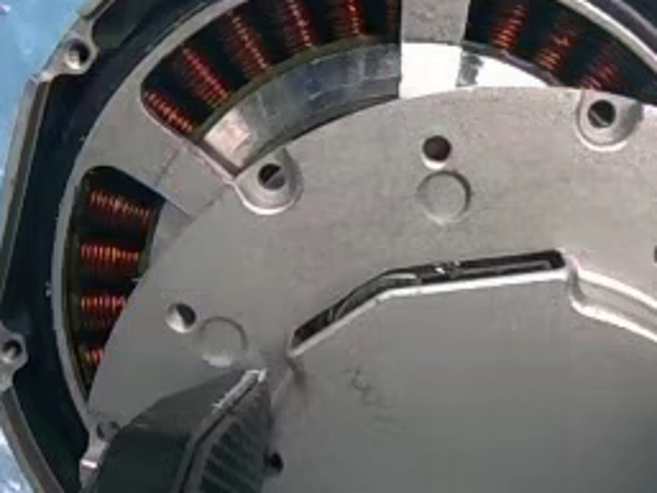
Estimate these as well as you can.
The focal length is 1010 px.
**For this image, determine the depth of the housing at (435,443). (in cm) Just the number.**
9.6

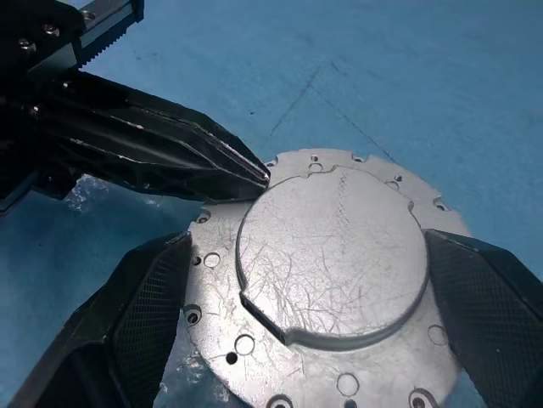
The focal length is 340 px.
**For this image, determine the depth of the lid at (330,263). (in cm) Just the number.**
9.2

